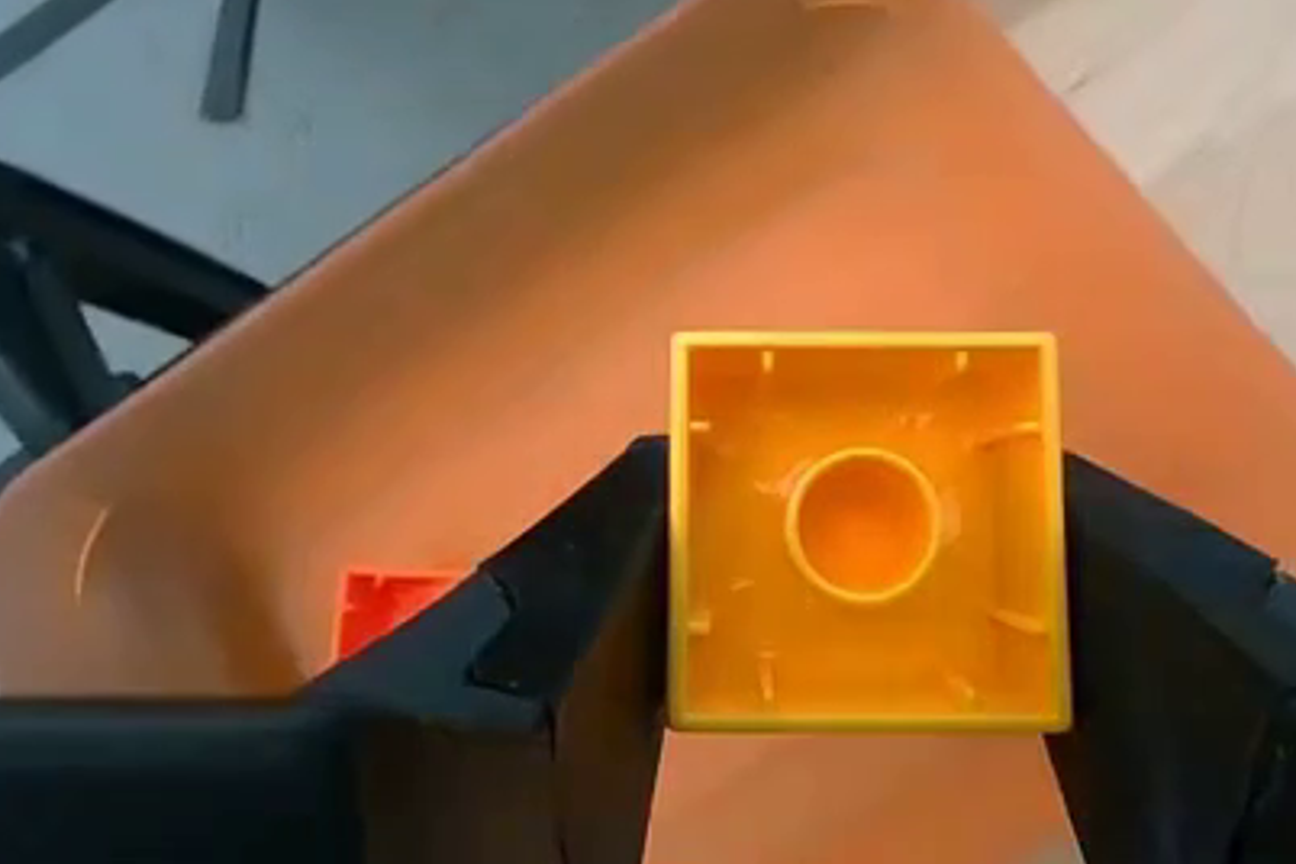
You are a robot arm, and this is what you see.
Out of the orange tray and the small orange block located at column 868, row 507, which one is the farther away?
the orange tray
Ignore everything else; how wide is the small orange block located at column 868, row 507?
1.3 inches
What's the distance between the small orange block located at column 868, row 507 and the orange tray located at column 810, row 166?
5.6 inches
